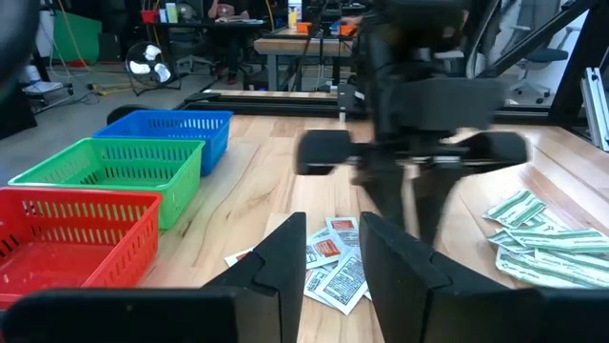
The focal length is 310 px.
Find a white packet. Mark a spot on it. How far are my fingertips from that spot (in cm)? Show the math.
Where the fingertips would meet: pixel (335, 228), depth ≈ 11.0 cm
White packet: pixel (341, 290), depth ≈ 24.4 cm
Ahead = object depth - fingertip depth = 24.4 - 11.0 = 13.4 cm
Right of the fingertips ≈ 1.7 cm
Down from the fingertips ≈ 7.3 cm
Total distance = √(ahead² + right² + down²) = √(13.4² + 1.7² + 7.3²) = 15.4 cm
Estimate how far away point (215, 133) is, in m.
0.400
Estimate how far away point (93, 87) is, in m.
3.842
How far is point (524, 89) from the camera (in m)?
3.527
